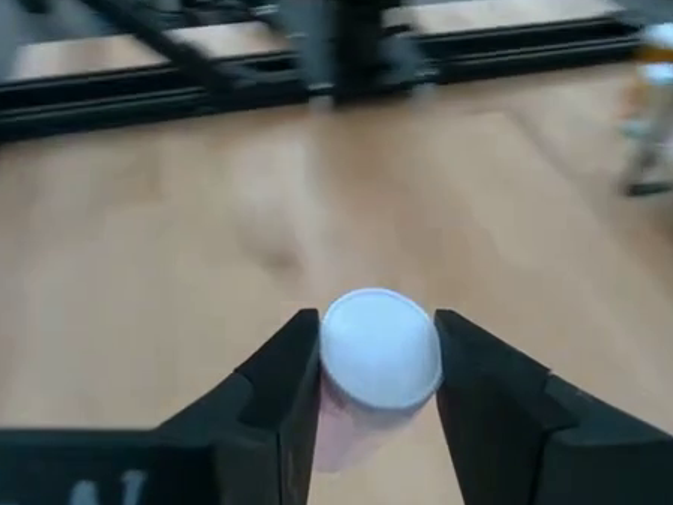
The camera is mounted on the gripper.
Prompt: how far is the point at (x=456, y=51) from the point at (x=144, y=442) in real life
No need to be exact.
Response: ~59 cm

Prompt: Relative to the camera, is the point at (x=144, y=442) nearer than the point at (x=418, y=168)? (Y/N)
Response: Y

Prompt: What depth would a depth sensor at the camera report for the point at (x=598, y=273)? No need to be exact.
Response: ~35 cm

